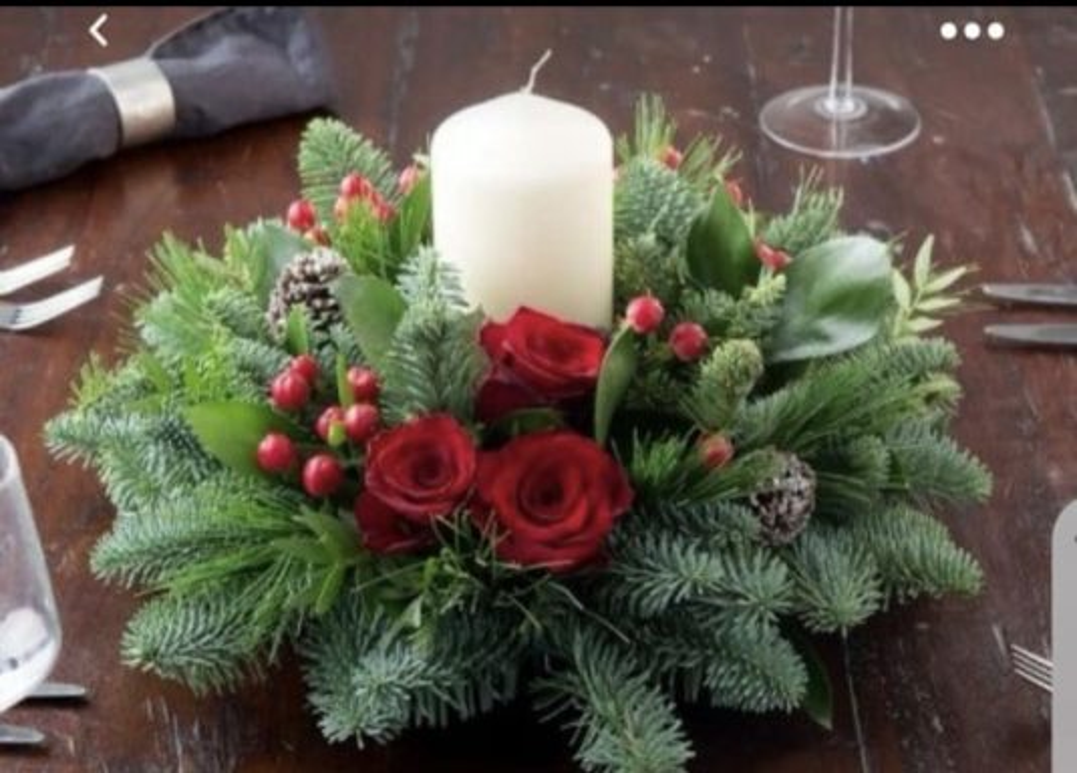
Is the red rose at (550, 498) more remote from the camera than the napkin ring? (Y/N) N
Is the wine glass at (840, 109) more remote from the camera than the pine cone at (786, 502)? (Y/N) Y
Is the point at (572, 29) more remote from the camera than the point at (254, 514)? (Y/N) Y
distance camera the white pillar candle 1.39 m
